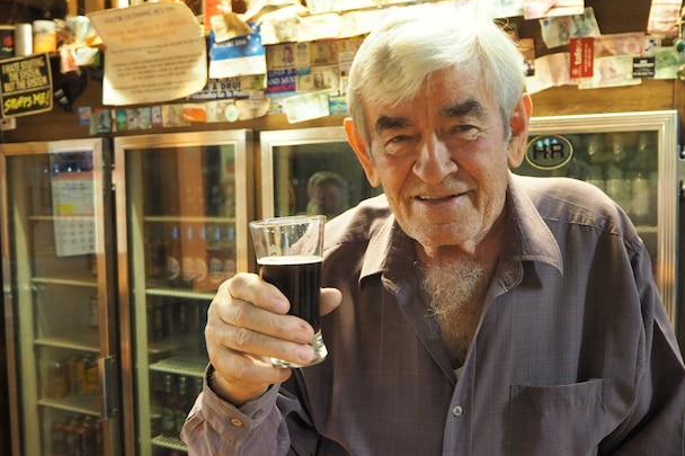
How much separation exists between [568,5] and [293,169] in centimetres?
128

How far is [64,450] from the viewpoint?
372 cm

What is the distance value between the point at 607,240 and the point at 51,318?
316cm

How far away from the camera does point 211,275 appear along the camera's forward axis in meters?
3.24

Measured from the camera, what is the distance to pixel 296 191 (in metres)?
2.89

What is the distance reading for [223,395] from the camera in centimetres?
124

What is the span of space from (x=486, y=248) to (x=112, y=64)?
7.29ft

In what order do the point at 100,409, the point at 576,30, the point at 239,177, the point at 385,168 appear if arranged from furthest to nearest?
the point at 100,409 > the point at 239,177 > the point at 576,30 > the point at 385,168

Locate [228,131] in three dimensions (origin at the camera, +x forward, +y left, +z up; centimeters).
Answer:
(284, 45, 39)

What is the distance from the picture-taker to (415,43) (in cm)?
122

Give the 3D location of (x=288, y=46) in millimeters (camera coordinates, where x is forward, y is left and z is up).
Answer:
(2744, 206, 708)

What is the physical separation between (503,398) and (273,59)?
1.84 metres

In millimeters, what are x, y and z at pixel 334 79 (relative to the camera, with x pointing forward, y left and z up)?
(2647, 30, 562)

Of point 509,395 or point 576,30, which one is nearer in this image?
point 509,395

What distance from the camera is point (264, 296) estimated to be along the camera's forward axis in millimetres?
1084

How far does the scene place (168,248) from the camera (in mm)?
3388

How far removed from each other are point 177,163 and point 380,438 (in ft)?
7.26

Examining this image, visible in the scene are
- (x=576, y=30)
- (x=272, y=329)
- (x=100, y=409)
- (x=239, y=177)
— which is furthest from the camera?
(x=100, y=409)

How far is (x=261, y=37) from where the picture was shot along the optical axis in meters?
2.70

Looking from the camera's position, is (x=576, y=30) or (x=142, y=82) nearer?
(x=576, y=30)

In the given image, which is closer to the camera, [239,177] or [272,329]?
[272,329]

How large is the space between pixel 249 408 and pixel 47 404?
286 centimetres

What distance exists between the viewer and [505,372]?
53.2 inches
